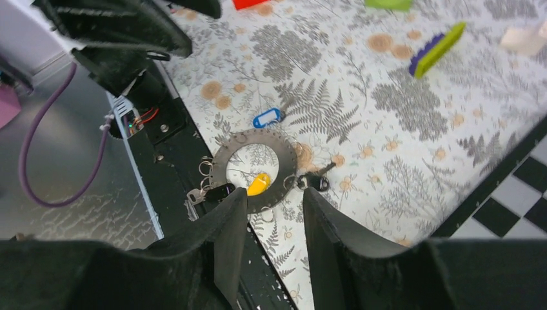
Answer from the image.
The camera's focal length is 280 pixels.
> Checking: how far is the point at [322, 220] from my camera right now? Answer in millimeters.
95mm.
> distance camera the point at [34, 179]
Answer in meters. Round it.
0.53m.
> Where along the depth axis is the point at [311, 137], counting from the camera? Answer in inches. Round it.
17in.
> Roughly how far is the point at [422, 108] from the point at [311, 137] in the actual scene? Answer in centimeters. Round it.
17cm.
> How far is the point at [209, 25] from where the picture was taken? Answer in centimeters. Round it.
58cm.
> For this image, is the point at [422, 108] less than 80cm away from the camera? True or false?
True.
